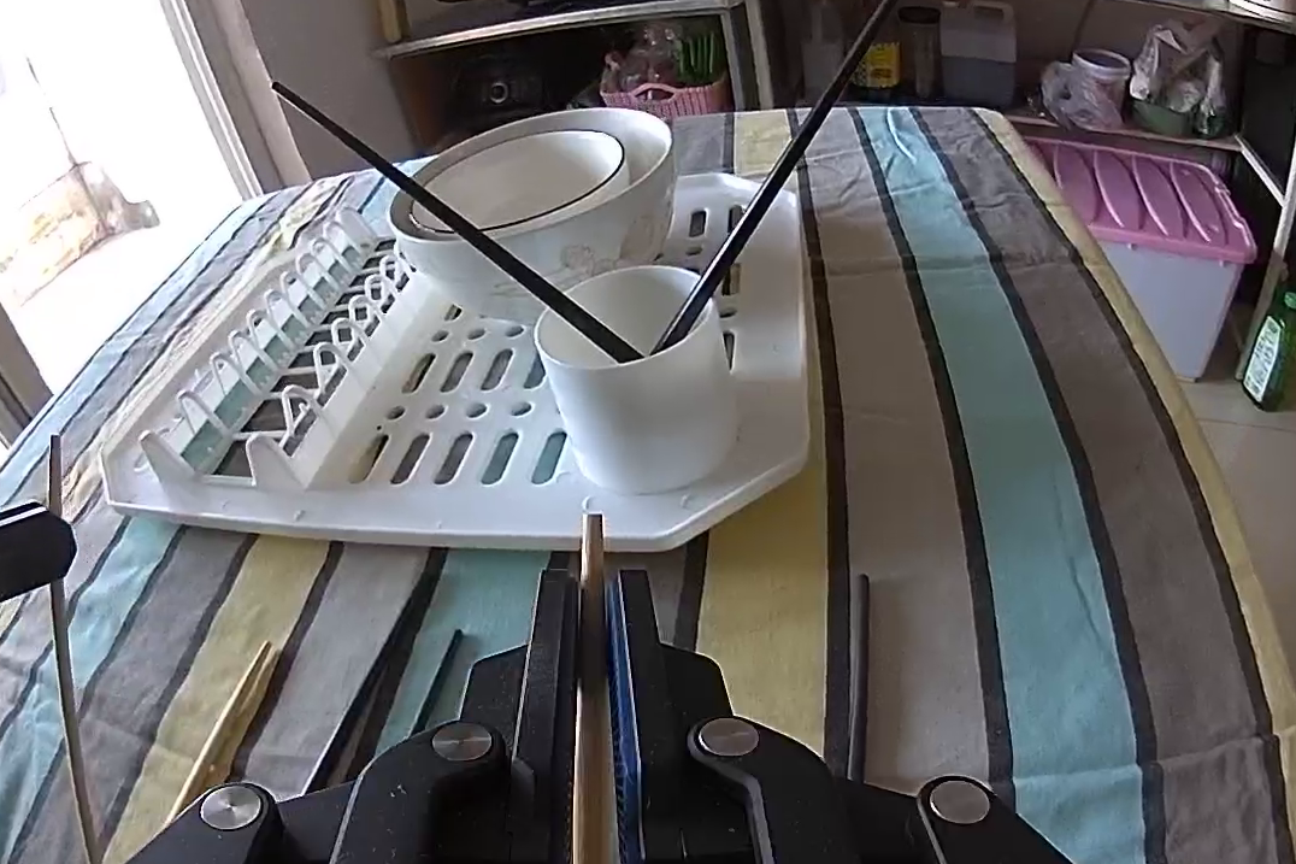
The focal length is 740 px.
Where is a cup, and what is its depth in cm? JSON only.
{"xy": [652, 422], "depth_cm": 25.4}
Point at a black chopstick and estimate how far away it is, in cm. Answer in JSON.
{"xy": [578, 319], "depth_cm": 28.0}
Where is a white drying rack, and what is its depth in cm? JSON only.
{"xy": [337, 400], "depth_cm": 35.5}
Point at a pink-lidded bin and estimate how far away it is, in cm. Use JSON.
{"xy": [1174, 237], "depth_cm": 91.8}
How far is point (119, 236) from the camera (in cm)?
305.6
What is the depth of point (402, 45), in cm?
128.9
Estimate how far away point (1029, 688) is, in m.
0.191
